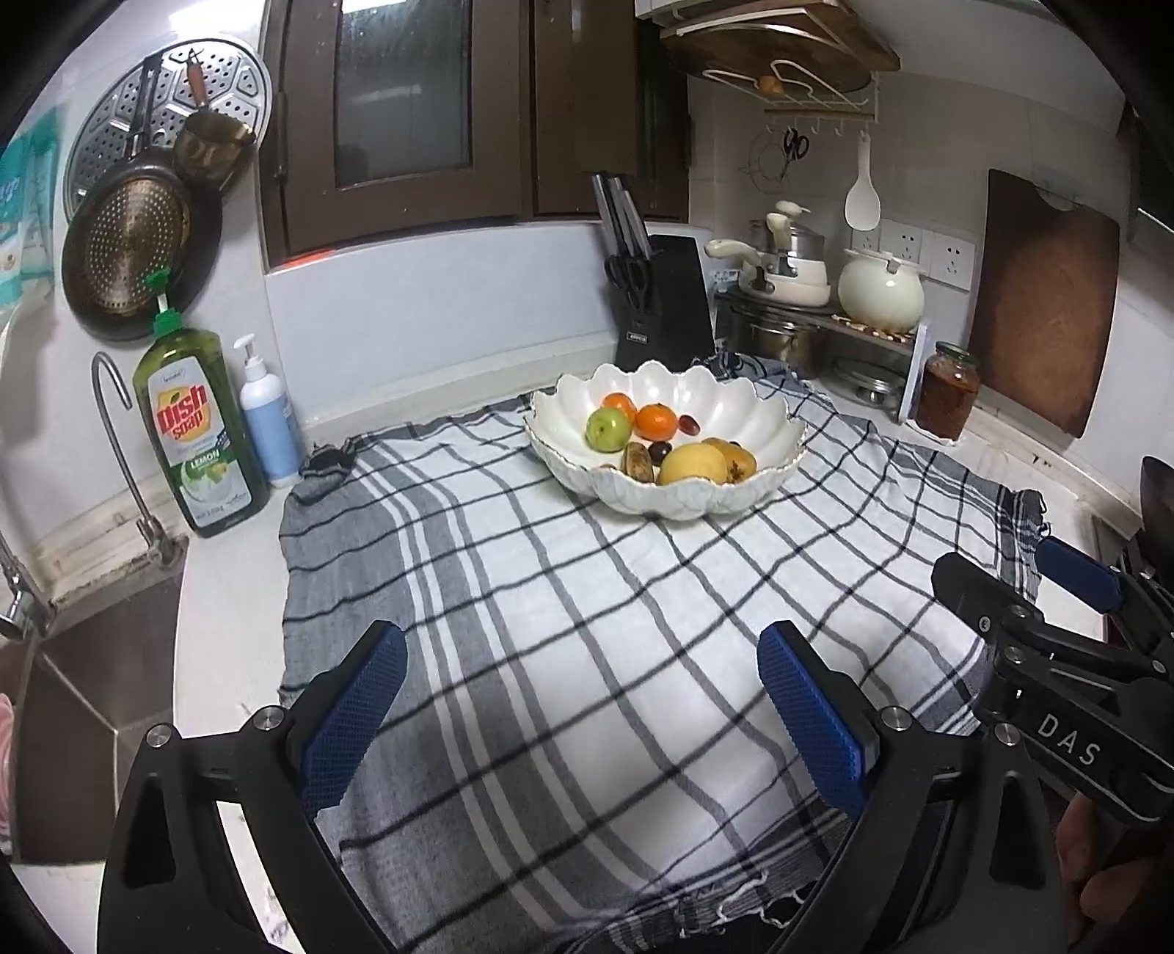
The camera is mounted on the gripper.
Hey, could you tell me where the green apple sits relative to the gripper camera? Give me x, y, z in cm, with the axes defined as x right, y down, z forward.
[2.9, -7.2, 46.7]

